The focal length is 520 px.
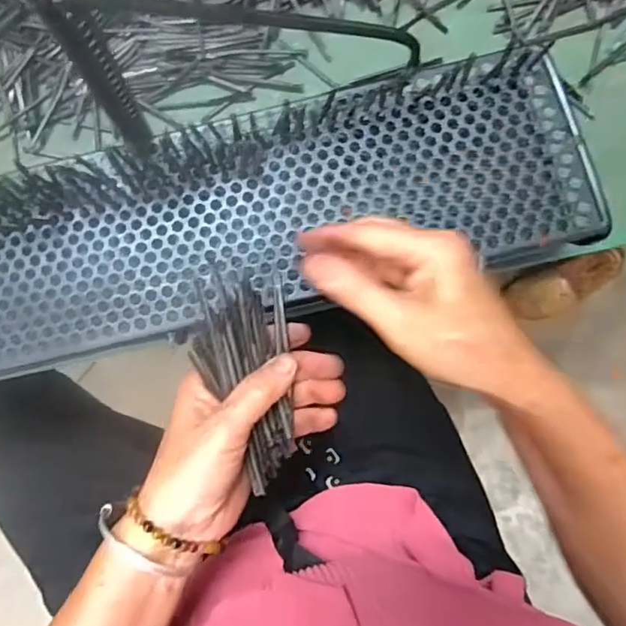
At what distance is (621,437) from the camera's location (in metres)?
1.169

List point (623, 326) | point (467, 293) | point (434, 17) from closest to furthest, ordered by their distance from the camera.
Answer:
point (467, 293) < point (434, 17) < point (623, 326)

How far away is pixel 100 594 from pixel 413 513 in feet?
0.789

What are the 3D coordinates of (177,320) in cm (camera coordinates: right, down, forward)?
(-9.6, 0.3, 34.9)

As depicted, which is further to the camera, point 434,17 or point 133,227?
point 434,17

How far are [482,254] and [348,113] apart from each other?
13.3cm

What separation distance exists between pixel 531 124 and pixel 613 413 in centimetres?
94.2

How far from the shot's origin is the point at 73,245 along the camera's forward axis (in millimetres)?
345

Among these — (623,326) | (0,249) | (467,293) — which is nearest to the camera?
(467,293)

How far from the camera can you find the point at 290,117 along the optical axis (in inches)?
14.16

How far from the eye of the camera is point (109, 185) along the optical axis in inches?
13.47

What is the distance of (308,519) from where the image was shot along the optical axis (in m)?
0.424

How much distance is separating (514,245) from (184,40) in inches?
12.39

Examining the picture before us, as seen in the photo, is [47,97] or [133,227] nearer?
[133,227]

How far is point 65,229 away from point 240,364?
0.166m

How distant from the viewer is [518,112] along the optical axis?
0.378 m

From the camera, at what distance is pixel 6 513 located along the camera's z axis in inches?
20.87

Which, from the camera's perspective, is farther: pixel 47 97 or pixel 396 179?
pixel 47 97

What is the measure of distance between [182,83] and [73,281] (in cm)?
20.9

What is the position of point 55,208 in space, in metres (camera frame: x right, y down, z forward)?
(-0.187, -0.077, 0.341)

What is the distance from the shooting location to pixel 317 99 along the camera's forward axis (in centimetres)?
36.0

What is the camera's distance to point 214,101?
434 millimetres

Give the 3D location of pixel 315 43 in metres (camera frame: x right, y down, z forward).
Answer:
(0.000, -0.241, 0.443)
